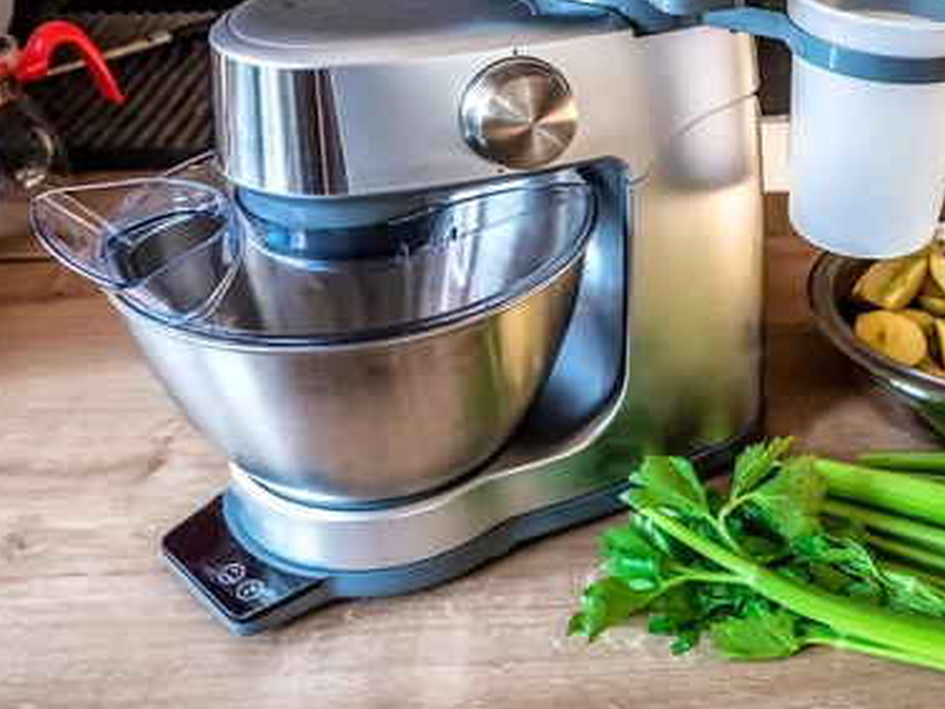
[request] Checking: how far is the stand mixer from my camera right now?
[reply] I'd say 838 mm.
[request] Checking: how far is the stainless steel mixing bowl at pixel <387, 359> from my camera right now?
[reply] I'd say 793 mm.
[request] Checking: how far is the point at <928, 68> from my camera right now?
[reply] I'd say 803 mm.
[request] Checking: how far is the point at <454, 256> from my camera right now?
[reply] I'd say 895 mm.
[request] Checking: how far is the point at <259, 299> from my camera right now?
[reply] I'd say 872 mm.
